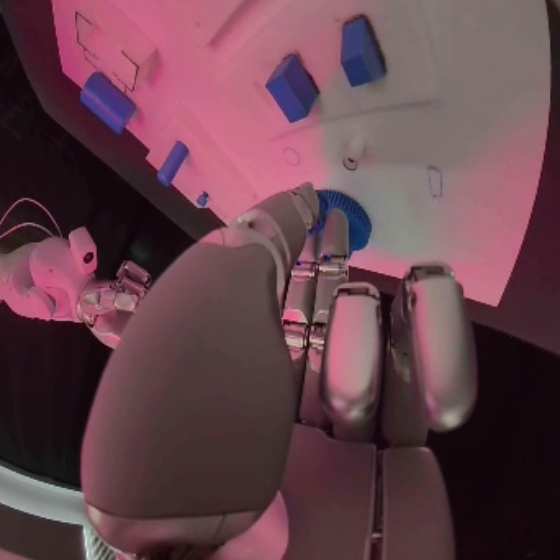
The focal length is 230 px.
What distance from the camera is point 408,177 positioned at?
0.12 meters

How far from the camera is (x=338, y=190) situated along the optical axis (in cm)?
16.6

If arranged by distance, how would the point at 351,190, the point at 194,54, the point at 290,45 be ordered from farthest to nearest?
the point at 351,190 → the point at 194,54 → the point at 290,45

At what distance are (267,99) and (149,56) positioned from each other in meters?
0.10

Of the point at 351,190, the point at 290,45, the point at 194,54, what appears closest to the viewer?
the point at 290,45

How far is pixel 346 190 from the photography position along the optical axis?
161 millimetres

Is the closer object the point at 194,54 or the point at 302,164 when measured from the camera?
the point at 194,54

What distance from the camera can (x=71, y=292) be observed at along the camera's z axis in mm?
237

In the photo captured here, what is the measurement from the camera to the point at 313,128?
12.8 cm

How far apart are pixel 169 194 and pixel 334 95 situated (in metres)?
0.46

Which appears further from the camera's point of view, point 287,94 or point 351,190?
point 351,190

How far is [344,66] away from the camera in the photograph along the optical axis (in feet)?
0.22

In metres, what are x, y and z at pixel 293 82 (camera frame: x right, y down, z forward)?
(0.008, -0.073, 0.088)

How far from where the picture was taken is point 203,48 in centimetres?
10.5

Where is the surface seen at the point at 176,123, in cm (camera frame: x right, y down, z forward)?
(-9.3, -11.8, 17.2)

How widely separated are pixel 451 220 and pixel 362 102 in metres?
0.09

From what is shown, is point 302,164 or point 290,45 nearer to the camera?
point 290,45

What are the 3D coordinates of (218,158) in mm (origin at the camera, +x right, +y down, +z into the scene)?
(-58, -95, 197)

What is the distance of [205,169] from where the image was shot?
22.2cm

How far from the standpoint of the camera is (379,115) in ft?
0.32

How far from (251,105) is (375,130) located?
7.8cm

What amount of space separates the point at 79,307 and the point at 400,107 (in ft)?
1.31

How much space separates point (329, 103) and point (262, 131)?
5.9 centimetres
